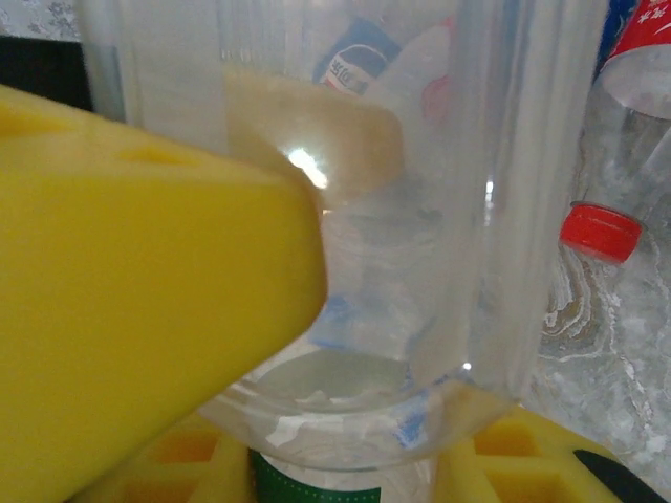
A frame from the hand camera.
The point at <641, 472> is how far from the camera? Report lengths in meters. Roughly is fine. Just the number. 0.18
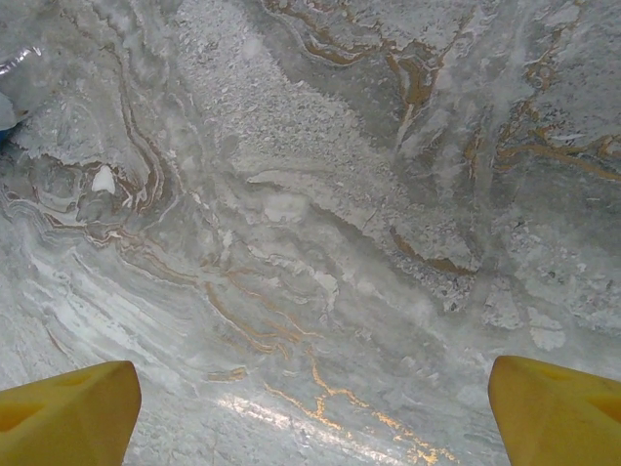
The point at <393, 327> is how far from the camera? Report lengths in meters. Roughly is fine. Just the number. 0.17
